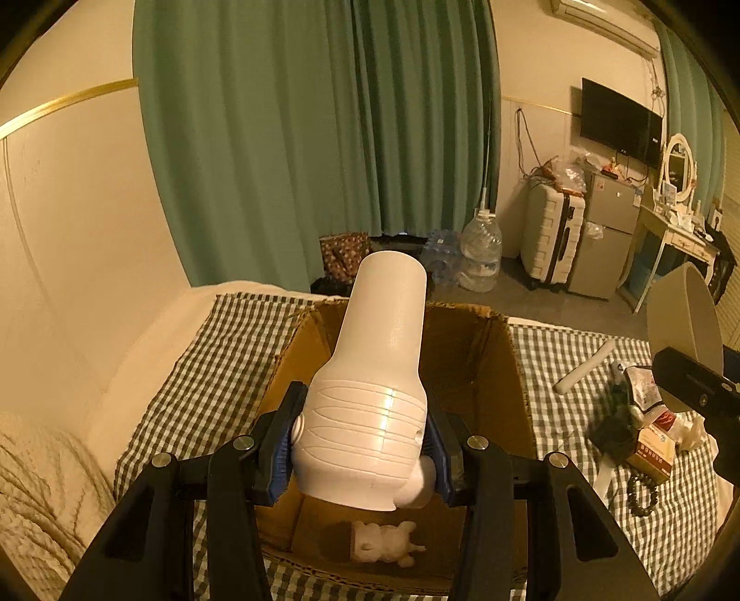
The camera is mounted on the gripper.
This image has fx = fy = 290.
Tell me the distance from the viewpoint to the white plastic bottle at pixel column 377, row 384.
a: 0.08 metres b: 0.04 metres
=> a
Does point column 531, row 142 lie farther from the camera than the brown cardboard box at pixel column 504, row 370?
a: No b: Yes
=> b
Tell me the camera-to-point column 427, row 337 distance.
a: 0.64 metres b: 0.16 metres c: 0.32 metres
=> c
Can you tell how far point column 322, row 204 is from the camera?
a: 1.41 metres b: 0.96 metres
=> a
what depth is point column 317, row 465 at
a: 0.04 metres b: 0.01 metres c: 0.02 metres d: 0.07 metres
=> d
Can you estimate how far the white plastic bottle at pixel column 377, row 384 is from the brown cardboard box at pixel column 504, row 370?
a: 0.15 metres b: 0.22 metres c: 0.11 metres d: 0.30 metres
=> b
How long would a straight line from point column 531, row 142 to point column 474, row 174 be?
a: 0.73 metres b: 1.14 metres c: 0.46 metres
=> c
